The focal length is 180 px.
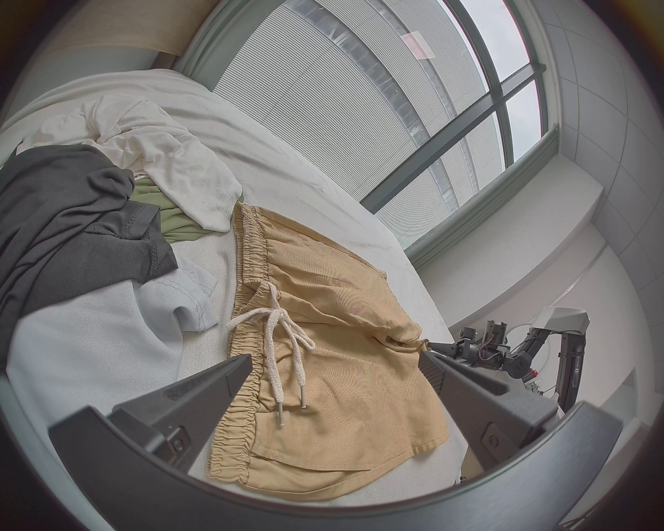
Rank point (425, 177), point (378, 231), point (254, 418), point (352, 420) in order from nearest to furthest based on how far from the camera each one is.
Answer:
point (254, 418) < point (352, 420) < point (378, 231) < point (425, 177)

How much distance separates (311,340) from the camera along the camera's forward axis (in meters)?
0.189

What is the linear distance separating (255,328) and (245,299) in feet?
0.115

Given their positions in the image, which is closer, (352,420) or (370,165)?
(352,420)

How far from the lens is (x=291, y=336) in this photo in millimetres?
170

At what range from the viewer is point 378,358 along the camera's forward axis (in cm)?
28.7

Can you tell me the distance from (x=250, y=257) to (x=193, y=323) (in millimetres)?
97

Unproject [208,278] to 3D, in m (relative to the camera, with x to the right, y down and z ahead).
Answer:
(-0.126, 0.013, 0.162)

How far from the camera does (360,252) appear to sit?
54.6 cm

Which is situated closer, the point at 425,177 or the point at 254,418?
the point at 254,418

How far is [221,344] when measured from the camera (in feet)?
0.460

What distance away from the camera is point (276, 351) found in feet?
0.515

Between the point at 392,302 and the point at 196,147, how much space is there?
1.774 feet

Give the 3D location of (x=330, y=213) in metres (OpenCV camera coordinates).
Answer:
(-0.003, -0.166, 0.561)

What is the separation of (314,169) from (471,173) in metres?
1.524

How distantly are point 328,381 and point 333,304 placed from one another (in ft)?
0.318

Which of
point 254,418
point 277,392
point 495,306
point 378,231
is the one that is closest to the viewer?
point 254,418

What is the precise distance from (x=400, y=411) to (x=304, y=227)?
37.4cm

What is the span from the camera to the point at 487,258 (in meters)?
1.539

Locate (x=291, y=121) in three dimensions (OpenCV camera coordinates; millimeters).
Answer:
(-243, -857, 877)

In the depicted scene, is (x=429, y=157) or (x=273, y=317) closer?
(x=273, y=317)

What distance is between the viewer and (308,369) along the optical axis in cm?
18.2

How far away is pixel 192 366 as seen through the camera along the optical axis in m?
0.110
